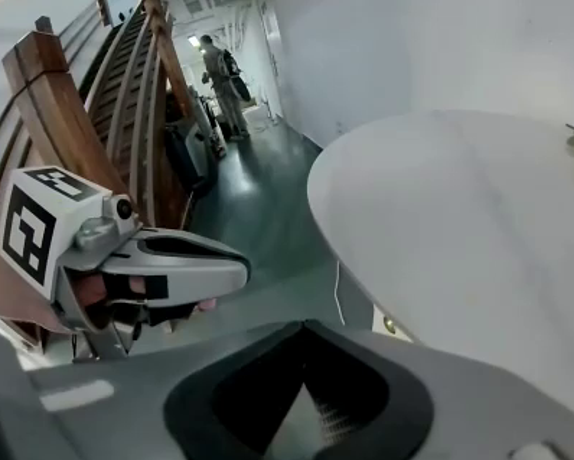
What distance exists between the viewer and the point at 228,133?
12.307 ft

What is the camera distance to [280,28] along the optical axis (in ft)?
6.178

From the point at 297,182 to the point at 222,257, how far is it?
178.9cm

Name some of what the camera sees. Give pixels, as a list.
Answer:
- distant person (221,74)

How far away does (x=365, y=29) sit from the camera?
0.747m

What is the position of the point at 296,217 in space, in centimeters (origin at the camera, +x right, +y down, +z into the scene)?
(6.6, -9.1, 153.3)

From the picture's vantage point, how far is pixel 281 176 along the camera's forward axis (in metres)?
2.059

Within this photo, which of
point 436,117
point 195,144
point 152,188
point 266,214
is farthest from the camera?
point 195,144

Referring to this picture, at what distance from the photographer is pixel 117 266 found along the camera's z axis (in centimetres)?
13.1

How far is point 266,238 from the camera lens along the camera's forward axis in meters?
1.445

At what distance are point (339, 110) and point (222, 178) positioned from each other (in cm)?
150.9

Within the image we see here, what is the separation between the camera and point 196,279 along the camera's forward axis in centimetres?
15.2

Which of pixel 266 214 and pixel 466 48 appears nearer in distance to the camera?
pixel 466 48

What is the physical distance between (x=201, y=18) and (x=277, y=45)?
2.256m

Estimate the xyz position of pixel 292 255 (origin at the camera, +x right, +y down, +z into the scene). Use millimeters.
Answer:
(29, 153, 1275)

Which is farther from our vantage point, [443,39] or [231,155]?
[231,155]

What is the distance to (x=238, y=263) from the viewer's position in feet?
0.556

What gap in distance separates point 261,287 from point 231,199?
1041mm
